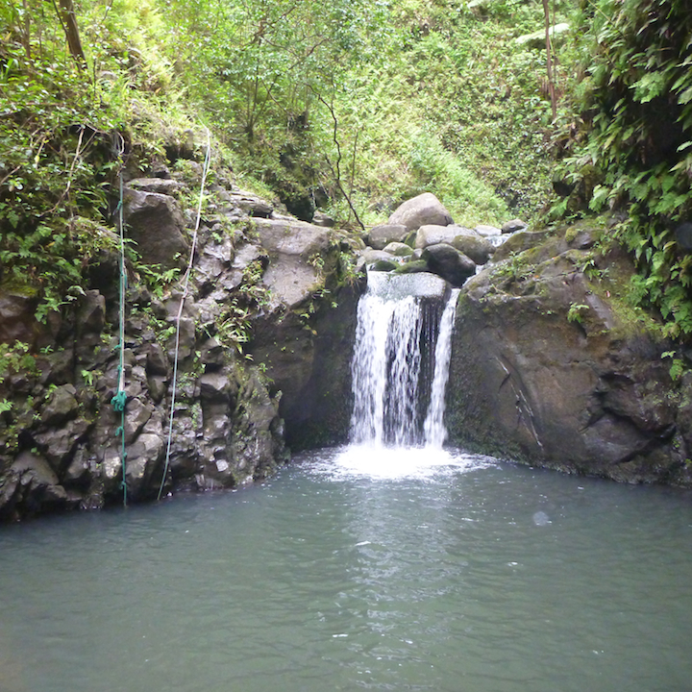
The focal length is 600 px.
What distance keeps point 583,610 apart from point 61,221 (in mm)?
6750

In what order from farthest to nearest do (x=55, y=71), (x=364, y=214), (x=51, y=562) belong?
(x=364, y=214), (x=55, y=71), (x=51, y=562)

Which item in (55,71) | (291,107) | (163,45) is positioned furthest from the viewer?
(291,107)

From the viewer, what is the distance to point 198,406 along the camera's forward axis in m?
7.96

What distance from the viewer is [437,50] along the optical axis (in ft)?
79.0

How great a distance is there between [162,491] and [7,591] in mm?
2625

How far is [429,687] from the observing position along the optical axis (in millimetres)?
3812

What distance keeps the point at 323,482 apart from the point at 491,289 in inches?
166

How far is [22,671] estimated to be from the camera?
3863mm

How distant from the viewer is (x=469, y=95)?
23.3 m

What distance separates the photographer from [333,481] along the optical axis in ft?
27.9

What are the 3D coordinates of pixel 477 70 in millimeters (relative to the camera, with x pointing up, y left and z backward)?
(10669, -5083, -23391)

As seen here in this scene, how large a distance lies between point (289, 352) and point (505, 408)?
3583 millimetres

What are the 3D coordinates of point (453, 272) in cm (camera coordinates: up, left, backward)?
(147, -214, -1207)

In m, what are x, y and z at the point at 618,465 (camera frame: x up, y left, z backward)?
(-1.69, -3.85, -8.53)

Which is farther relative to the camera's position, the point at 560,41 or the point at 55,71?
the point at 560,41

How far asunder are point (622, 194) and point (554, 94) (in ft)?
14.1

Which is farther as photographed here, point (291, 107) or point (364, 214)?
point (364, 214)

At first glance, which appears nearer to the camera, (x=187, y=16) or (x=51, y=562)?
(x=51, y=562)

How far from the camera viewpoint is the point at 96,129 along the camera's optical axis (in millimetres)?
7750

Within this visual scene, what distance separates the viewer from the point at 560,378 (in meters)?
8.94

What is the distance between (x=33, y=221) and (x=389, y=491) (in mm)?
5466

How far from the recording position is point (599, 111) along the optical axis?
941 centimetres
